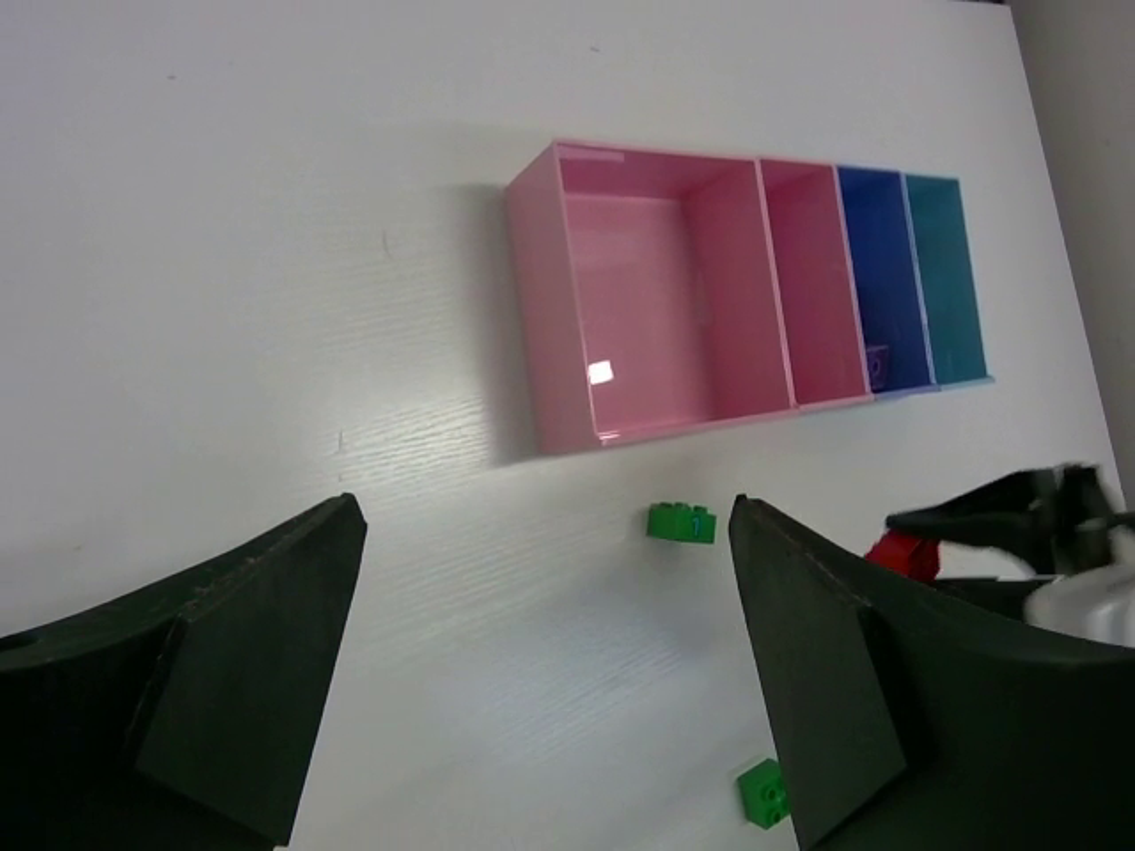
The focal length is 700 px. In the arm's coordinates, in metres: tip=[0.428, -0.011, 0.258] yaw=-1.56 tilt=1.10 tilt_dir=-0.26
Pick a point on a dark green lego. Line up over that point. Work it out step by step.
Dark green lego: at (671, 522)
Going straight down, the gripper lands at: (343, 531)
Error right in the picture ≈ 0.198 m
Error up in the picture ≈ 0.006 m
Picture right, in the arm's axes = (cos(yaw), sin(yaw)) = (cos(-1.56), sin(-1.56)) = (0.011, -1.000)
Picture up, in the arm's axes = (-sin(yaw), cos(yaw)) = (1.000, 0.011)
Move = error right * picture right + error up * picture up = 0.198 * (0.011, -1.000) + 0.006 * (1.000, 0.011) = (0.008, -0.198) m
New position = tip + move = (0.428, -0.011) + (0.008, -0.198) = (0.436, -0.209) m
Distance to move = sqrt(0.008^2 + (-0.198)^2) = 0.198 m
Lined up before moving (within 0.02 m)? 0.198 >= 0.02, so no
